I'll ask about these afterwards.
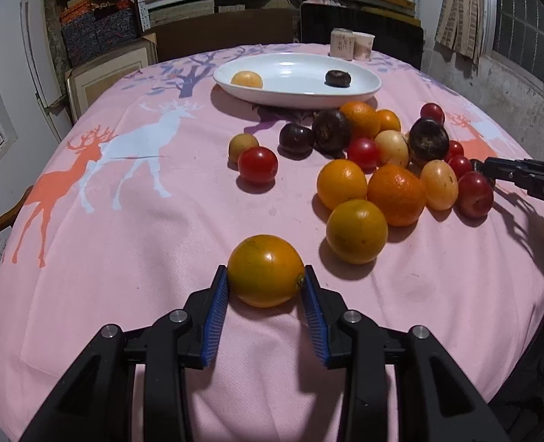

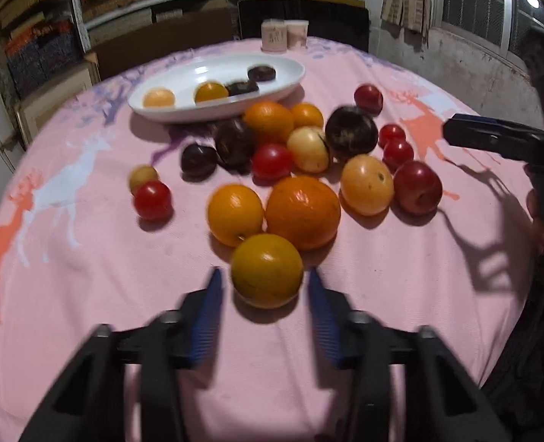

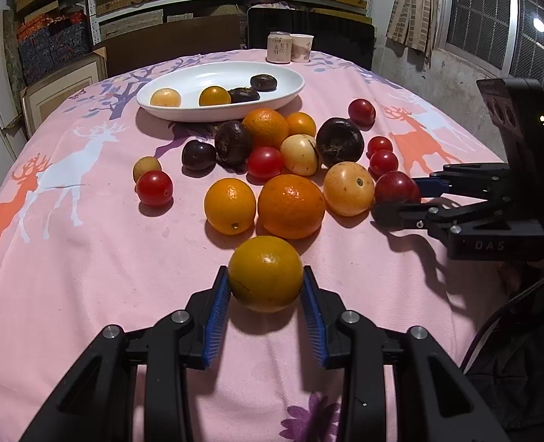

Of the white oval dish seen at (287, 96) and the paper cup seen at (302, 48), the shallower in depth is the white oval dish.
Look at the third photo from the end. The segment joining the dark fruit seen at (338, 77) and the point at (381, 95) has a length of 3 in.
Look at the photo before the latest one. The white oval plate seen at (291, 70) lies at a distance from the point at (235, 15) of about 48 in.
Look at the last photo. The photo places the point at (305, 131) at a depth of 9 in.
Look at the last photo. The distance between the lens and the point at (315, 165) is 8 in.
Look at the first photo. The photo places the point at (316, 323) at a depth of 3 in.
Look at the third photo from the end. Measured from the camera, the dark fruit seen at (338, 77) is 12 in away.
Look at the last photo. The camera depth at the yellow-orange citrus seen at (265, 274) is 4 in.
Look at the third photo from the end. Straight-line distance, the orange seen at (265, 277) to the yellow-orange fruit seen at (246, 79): 10 in.
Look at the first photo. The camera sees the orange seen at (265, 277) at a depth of 4 in.
